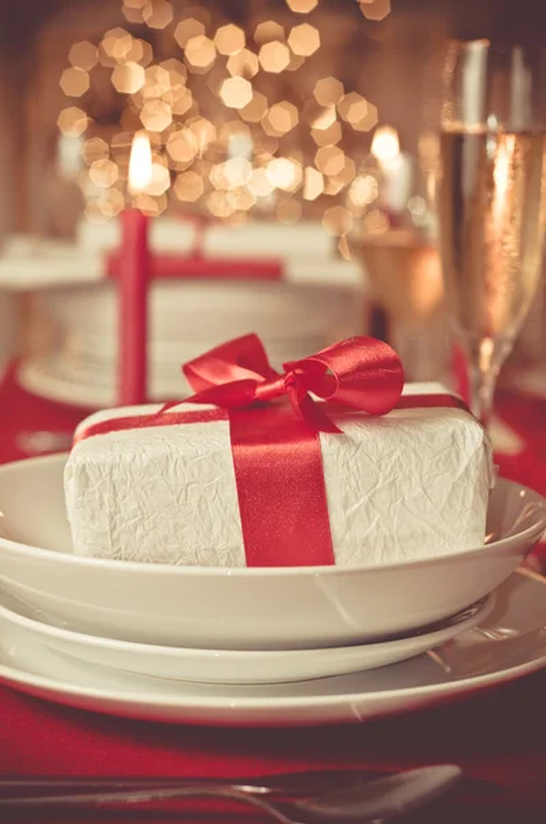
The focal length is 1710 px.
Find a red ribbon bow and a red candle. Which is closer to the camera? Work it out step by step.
Red ribbon bow: at (301, 379), depth ≈ 70.8 cm
Red candle: at (135, 282), depth ≈ 99.8 cm
Depths: 70.8 < 99.8
Answer: red ribbon bow
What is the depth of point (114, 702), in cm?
64.2
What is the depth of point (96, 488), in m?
0.682
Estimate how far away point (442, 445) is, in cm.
69.4
